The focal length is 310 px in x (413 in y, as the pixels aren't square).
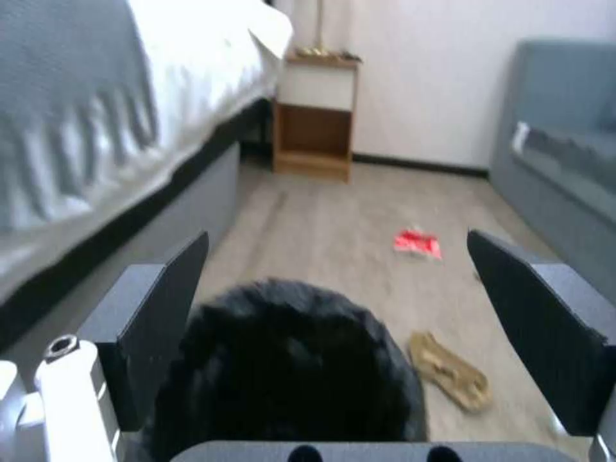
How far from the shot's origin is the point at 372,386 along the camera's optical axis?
336 millimetres

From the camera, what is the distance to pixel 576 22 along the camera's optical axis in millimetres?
1572

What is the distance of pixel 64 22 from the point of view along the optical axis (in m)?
0.387

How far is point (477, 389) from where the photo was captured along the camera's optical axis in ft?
2.046

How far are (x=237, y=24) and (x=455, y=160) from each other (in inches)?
54.01

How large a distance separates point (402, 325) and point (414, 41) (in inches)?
52.61

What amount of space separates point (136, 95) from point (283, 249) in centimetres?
61.8

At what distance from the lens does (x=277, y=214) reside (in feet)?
4.149

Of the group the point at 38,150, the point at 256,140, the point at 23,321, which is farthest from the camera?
the point at 256,140

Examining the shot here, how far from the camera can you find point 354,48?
173.2 cm

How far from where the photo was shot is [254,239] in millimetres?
1101

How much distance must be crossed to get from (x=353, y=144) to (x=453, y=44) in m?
0.654

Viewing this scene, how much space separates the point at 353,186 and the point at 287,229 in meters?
0.533

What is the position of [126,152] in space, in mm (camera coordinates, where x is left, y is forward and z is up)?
(289, 491, 96)

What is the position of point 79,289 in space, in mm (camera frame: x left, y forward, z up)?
(389, 525, -71)

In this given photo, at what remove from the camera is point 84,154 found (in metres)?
0.413

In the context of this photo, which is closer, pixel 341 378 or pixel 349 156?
pixel 341 378

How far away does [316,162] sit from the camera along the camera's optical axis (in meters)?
1.636

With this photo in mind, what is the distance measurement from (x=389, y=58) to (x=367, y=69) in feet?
0.397

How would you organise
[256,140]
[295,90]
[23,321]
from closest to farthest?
[23,321]
[295,90]
[256,140]

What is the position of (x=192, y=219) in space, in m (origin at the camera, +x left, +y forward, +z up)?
(0.329, 0.882, 0.030)

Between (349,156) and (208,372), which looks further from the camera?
(349,156)

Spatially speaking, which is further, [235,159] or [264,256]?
[235,159]
